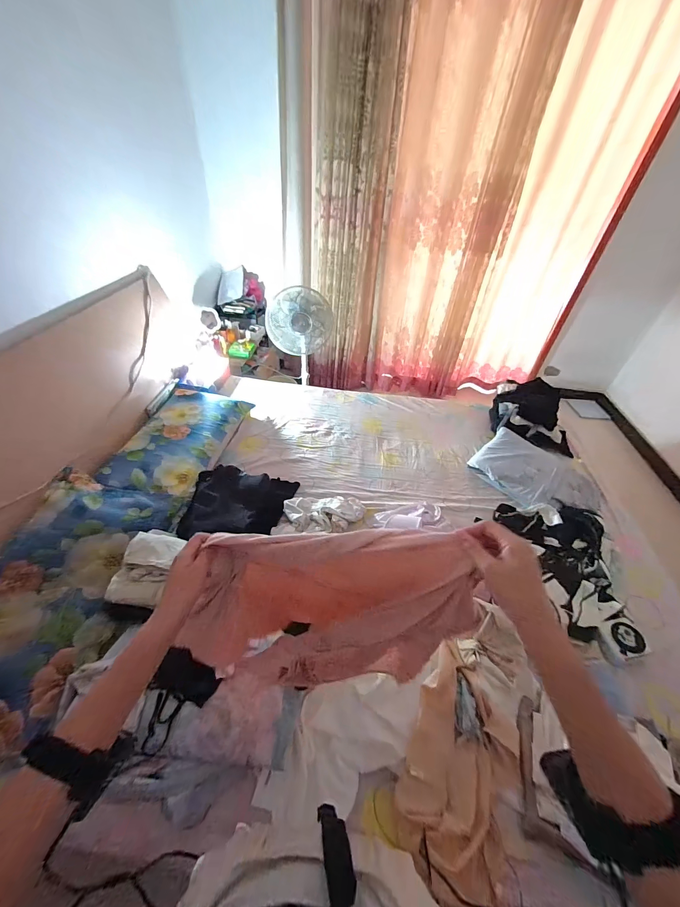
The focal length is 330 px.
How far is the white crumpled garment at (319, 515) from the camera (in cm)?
125.0
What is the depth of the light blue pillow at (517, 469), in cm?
145.2
